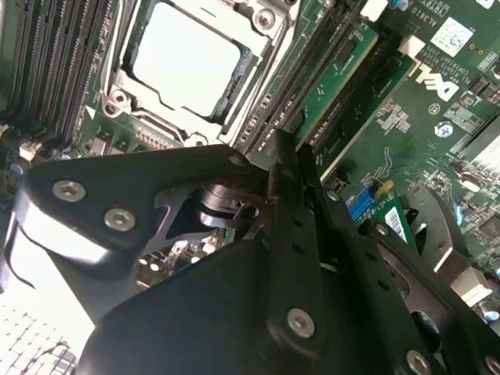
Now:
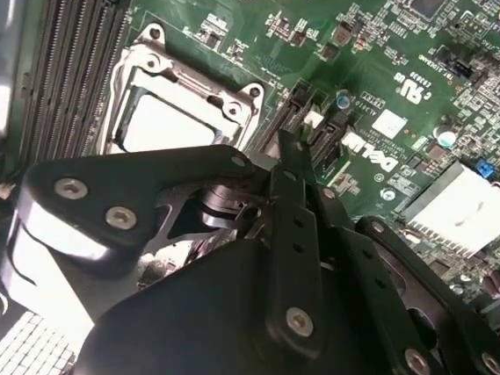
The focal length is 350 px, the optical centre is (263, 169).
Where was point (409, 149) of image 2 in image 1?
[474, 70]
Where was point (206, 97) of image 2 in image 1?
[233, 5]
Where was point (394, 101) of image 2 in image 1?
[461, 5]
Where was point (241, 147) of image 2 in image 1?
[271, 72]
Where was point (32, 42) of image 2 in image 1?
out of view
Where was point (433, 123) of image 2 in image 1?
out of view
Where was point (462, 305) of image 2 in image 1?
on the gripper
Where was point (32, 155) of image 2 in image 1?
[28, 92]
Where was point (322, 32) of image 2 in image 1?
out of view
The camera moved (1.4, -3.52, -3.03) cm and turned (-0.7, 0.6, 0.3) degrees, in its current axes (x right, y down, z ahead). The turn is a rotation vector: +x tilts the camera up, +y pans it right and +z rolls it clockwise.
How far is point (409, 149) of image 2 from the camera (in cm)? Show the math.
Match in image 1: (474, 70)
Lens distortion: small
Corrected for the turn = (474, 70) rotated by (0.7, -0.6, -0.3) degrees = (469, 65)
Shift in y = 65 − 149 = -84 px
Pixels from centre = 65 − 169 = -104 px
Depth = (focal length × move down − pixels from centre × move ahead) ÷ shift = (350 × (-3.52) − (-104) × (-3.03)) ÷ (-84) = (-1232 − 315.12) ÷ (-84) = -1547.12 ÷ (-84) = 18.4 cm
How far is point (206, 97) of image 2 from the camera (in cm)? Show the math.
Match in image 1: (233, 5)
Lens distortion: small
Corrected for the turn = (233, 5) rotated by (0.7, -0.6, -0.3) degrees = (228, 0)
Shift in y = 0 − 97 = -97 px
Pixels from centre = 0 − 169 = -169 px
Depth = (focal length × move down − pixels from centre × move ahead) ÷ shift = (350 × (-3.52) − (-169) × (-3.03)) ÷ (-97) = (-1232 − 512.07) ÷ (-97) = -1744.07 ÷ (-97) = 18.0 cm
